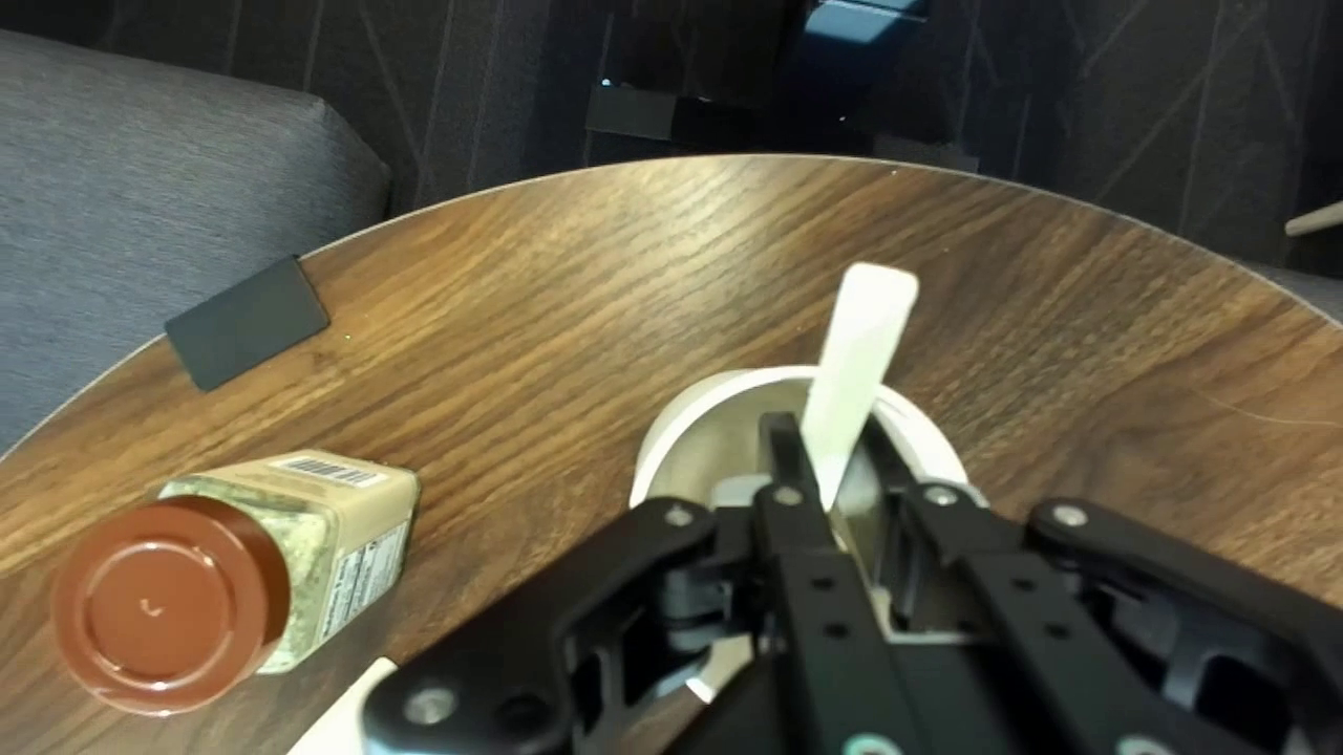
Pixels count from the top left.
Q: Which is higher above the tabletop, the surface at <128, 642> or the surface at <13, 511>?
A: surface at <128, 642>
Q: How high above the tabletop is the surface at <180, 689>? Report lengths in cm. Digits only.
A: 11
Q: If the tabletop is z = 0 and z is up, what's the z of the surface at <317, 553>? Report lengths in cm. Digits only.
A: 8
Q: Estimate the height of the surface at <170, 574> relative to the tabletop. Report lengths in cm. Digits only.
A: 11
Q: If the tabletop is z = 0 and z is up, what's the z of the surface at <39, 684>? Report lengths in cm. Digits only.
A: 0
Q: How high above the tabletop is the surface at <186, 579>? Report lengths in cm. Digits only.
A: 11
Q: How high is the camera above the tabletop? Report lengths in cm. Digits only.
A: 27
